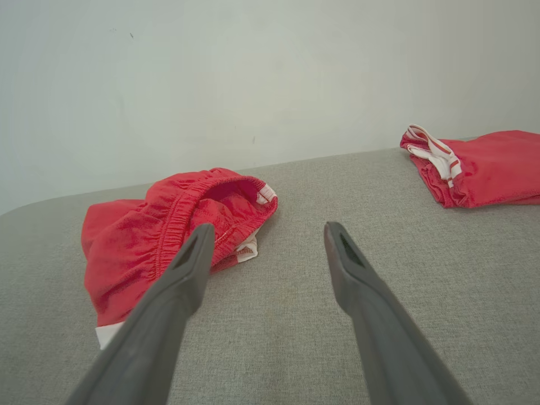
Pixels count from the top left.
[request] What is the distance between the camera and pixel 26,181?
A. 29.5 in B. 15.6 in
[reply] A
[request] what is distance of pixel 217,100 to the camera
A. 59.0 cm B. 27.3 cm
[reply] A
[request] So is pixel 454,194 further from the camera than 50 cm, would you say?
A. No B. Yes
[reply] A
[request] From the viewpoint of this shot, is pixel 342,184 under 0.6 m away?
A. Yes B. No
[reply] A
